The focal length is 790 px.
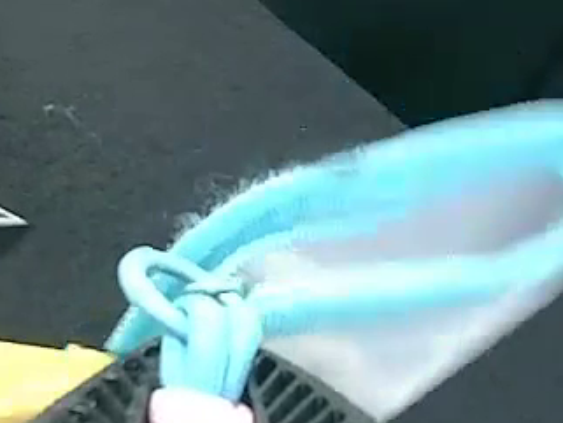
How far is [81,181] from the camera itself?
1.366 feet

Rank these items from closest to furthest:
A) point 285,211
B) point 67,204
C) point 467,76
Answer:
point 285,211, point 67,204, point 467,76

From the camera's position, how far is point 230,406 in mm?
115

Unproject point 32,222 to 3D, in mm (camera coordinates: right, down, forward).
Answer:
(-123, 5, 389)

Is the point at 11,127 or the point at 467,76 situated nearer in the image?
the point at 11,127

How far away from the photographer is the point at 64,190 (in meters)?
0.41

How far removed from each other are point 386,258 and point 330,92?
14.85 inches

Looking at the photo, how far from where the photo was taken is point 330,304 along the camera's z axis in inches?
5.86

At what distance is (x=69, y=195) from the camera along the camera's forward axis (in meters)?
0.41

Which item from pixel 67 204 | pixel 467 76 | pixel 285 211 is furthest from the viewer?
pixel 467 76

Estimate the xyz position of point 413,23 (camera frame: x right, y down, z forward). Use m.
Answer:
(0.117, -0.167, 0.707)

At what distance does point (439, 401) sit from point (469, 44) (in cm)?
39.2

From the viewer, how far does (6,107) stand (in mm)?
433

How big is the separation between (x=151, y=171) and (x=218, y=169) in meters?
0.04

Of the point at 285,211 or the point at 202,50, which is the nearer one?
the point at 285,211

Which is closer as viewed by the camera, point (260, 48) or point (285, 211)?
point (285, 211)

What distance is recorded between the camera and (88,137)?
1.436 ft

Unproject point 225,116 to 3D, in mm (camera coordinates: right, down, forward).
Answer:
(-34, -58, 481)

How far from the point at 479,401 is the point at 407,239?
10.30 inches

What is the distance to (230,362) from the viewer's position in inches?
4.71

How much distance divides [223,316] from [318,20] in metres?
0.67

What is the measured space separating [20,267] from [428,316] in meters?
0.26

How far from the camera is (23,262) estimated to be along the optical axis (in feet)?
1.22
